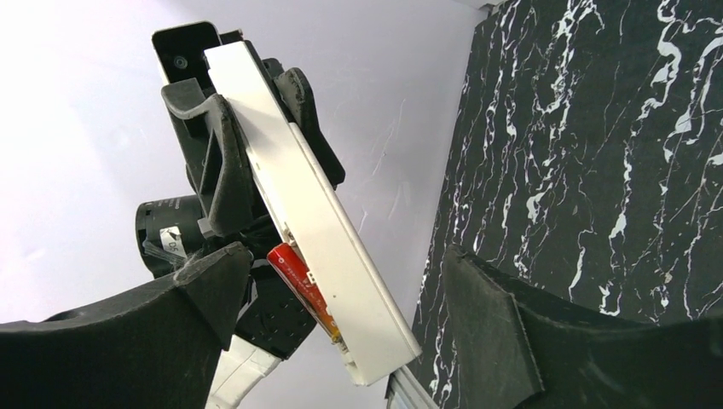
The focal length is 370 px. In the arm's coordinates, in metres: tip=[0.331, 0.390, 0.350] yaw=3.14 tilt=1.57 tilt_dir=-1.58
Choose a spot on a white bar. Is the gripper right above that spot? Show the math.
White bar: at (299, 196)
Going straight down, the gripper lands at: (342, 251)
Offset right in the image ≈ 0.017 m (measured in the arm's xy plane; from this camera angle, the point appears left of the landing spot)
Offset up in the image ≈ 0.009 m
Image right, in the arm's axes = (cos(yaw), sin(yaw)) = (cos(3.14), sin(3.14)) = (-1.000, 0.002)
Image up, in the arm's axes = (-sin(yaw), cos(yaw)) = (-0.002, -1.000)
Move = offset right × image right + offset up × image up = 0.017 × (-1.000, 0.002) + 0.009 × (-0.002, -1.000) = (-0.017, -0.009) m
Goal = tip + move = (0.331, 0.390) + (-0.017, -0.009) = (0.314, 0.381) m
Length of the move = √((-0.017)² + (-0.009)²) = 0.019 m
Lined up (within 0.02 m)? 0.019 < 0.02, so yes
